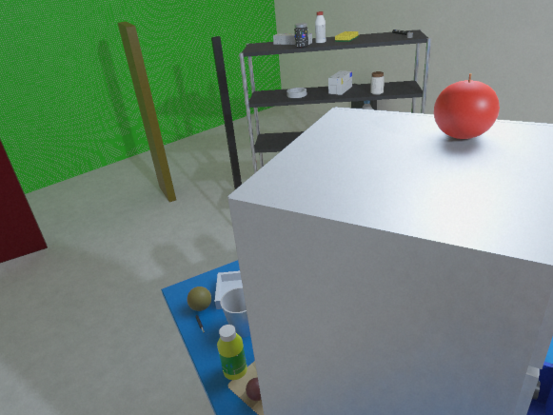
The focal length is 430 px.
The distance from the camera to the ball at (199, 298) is ninety-nine centimetres.
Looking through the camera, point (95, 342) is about two hundred twenty centimetres away.
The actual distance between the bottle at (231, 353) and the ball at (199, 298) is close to twenty-one centimetres.
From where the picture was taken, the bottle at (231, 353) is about eighty centimetres away.
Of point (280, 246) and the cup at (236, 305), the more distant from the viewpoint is the cup at (236, 305).
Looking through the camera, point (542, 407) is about seventy-three centimetres away.
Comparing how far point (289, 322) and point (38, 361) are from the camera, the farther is point (38, 361).
